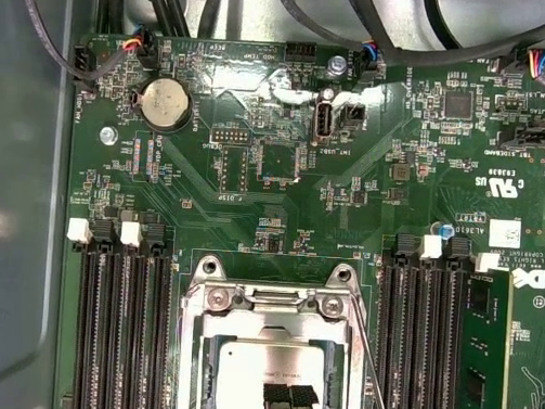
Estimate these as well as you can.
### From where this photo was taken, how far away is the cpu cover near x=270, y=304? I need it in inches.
6.8 inches.

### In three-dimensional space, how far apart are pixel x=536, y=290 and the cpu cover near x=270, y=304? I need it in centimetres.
11.2 centimetres.

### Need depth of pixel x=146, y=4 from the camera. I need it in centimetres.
19.9 centimetres.

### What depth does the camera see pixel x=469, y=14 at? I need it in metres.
0.200 metres.

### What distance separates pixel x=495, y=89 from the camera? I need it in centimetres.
18.5 centimetres.

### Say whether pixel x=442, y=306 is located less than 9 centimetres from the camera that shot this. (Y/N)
N.

